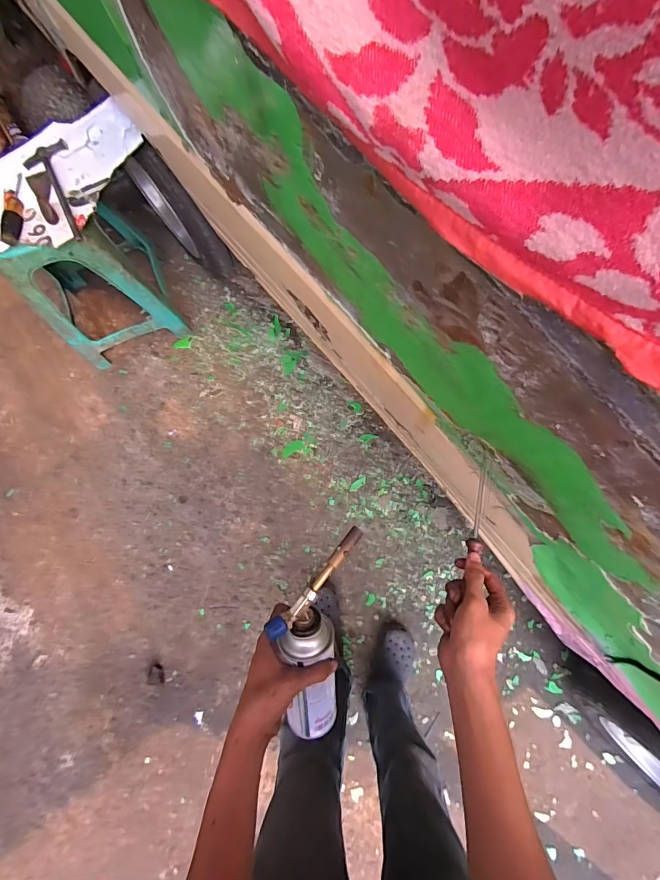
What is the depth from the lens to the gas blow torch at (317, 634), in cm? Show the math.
Edges: (350, 529), (321, 738)
True size across the view ≈ 24.8 cm
Apparent size = √((350 − 321)² + (738 − 529)²) = 211 px
Focal length ≈ 400 px
Distance from the camera = focal length × true size / apparent size = 400 × 24.8 / 211 = 47.0 cm
